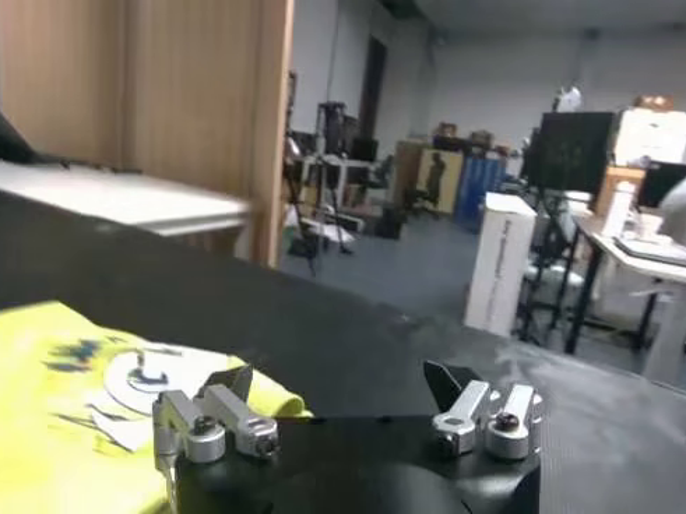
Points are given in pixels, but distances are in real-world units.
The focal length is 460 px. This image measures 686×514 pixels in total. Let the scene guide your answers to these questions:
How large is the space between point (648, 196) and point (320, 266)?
244.5 cm

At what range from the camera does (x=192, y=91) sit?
163.4 cm

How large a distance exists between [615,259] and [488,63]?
23.324 feet

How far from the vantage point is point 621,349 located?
2.89 meters

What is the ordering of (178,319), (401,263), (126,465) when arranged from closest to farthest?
(126,465), (178,319), (401,263)

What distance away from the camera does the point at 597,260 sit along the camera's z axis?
77.73 inches

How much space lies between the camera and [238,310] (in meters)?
0.52

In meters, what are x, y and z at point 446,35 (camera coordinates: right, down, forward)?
(1.667, -3.593, 7.601)

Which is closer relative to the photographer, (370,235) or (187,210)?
(187,210)

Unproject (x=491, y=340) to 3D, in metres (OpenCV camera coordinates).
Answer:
(0.172, 0.097, 0.545)

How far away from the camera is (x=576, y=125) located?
1.96 m

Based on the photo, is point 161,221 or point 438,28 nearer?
point 161,221

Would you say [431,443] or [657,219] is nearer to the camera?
[431,443]

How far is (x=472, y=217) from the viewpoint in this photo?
25.027 ft

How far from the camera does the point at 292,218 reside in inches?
180.28

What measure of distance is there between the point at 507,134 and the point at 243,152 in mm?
6768

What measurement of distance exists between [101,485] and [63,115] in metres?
2.16

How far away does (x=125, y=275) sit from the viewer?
0.57 meters

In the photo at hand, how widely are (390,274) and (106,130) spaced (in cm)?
240.1

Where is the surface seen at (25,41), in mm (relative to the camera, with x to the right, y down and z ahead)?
(-1274, -866, 1775)

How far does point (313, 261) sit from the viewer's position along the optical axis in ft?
12.30

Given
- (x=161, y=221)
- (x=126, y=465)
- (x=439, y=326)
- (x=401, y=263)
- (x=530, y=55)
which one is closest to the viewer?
(x=126, y=465)

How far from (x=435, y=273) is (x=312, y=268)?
1187mm
